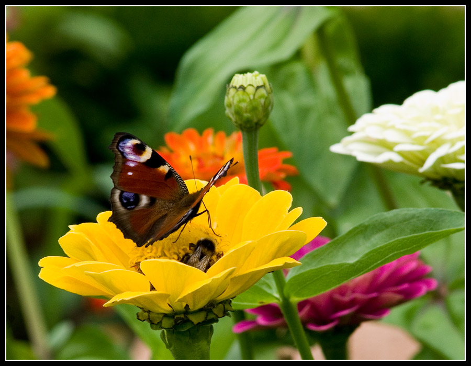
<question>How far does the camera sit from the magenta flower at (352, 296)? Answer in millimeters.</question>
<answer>252 millimeters or so.</answer>
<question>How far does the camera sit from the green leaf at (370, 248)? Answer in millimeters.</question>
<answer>219 millimeters or so.</answer>
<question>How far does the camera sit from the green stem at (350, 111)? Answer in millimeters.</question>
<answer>337 millimeters or so.</answer>
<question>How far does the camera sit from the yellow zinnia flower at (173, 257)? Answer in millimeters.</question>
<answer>230 millimeters or so.</answer>
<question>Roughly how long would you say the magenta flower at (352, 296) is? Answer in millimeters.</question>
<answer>It's about 66 millimeters long.</answer>
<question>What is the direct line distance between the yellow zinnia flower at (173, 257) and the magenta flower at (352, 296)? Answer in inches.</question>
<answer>That's roughly 2.3 inches.</answer>
